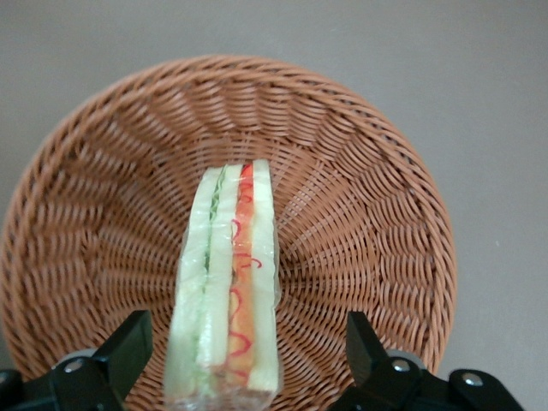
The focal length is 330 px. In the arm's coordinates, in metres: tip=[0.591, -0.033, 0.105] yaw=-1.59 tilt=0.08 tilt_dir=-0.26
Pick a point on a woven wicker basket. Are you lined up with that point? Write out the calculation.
Woven wicker basket: at (359, 197)
Going straight down, the gripper lands at: (251, 316)
Error right in the image ~ 0.077 m
Error up in the image ~ 0.052 m
Image right, in the arm's axes = (cos(yaw), sin(yaw)) = (cos(-1.59), sin(-1.59)) = (-0.019, -1.000)
Image up, in the arm's axes = (-sin(yaw), cos(yaw)) = (1.000, -0.019)
Move = error right * image right + error up * image up = 0.077 * (-0.019, -1.000) + 0.052 * (1.000, -0.019) = (0.051, -0.078) m
Target = tip + move = (0.591, -0.033) + (0.051, -0.078) = (0.642, -0.111) m
Length of the move = sqrt(0.051**2 + (-0.078)**2) = 0.093 m
Lined up (within 0.02 m)? 0.093 >= 0.02, so no
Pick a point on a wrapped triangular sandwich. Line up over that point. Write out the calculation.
Wrapped triangular sandwich: at (230, 282)
Going straight down, the gripper lands at: (251, 316)
Error right in the image ~ -0.009 m
Error up in the image ~ 0.017 m
Image right, in the arm's axes = (cos(yaw), sin(yaw)) = (cos(-1.59), sin(-1.59)) = (-0.019, -1.000)
Image up, in the arm's axes = (-sin(yaw), cos(yaw)) = (1.000, -0.019)
Move = error right * image right + error up * image up = -0.009 * (-0.019, -1.000) + 0.017 * (1.000, -0.019) = (0.017, 0.009) m
Target = tip + move = (0.591, -0.033) + (0.017, 0.009) = (0.608, -0.024) m
Length of the move = sqrt(0.017**2 + 0.009**2) = 0.019 m
Lined up to begin with (within 0.02 m)? 0.019 < 0.02, so yes
